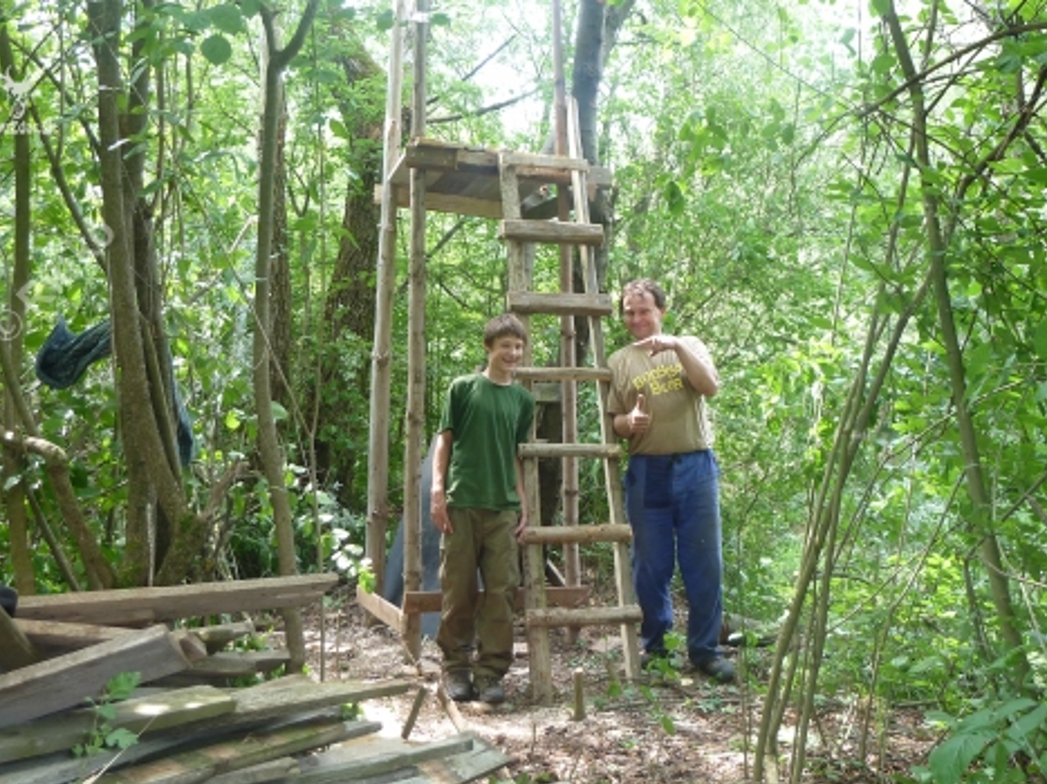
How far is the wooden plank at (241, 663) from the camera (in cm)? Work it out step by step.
Endpoints: (188, 666), (288, 661)
Physical size ≈ 36.0 cm
Apparent size = √((288 − 188)² + (666 − 661)²) = 100 px
Focal length ≈ 1090 px
Distance from the camera = focal length × physical size ÷ apparent size = 1090 × 36.0 ÷ 100 = 392.4 cm
